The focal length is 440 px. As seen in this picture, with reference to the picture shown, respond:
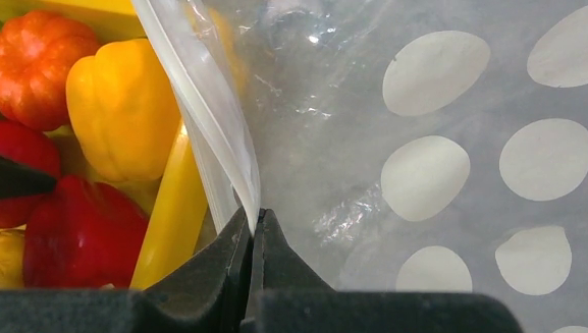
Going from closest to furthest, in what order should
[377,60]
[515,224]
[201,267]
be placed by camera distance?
[201,267] < [515,224] < [377,60]

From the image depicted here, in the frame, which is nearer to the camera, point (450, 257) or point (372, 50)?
point (450, 257)

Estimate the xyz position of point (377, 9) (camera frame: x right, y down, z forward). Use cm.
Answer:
(4.9, -9.3, 26.4)

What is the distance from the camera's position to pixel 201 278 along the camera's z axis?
8.5 centimetres

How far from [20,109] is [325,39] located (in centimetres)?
20.4

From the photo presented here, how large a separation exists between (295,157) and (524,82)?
13.1 centimetres

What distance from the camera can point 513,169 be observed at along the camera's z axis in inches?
9.09

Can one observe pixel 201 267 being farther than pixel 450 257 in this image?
No

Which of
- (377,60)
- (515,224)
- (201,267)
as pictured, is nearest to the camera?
(201,267)

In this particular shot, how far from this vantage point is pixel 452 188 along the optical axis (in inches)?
9.46

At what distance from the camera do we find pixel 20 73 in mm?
280

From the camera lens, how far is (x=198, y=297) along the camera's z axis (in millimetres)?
74

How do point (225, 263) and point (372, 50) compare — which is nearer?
point (225, 263)

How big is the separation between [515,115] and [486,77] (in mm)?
25

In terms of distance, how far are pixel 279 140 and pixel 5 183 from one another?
0.556 ft

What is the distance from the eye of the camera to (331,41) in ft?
0.88

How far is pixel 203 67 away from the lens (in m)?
0.13

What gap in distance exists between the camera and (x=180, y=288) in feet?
0.26

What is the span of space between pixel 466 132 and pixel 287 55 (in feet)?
0.37

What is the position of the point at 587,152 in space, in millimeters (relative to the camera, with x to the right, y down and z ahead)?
(143, -7, 220)

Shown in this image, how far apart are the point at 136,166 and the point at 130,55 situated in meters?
0.06

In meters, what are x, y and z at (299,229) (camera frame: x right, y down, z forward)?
(0.003, 0.038, 0.268)

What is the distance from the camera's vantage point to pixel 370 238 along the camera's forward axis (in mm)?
253
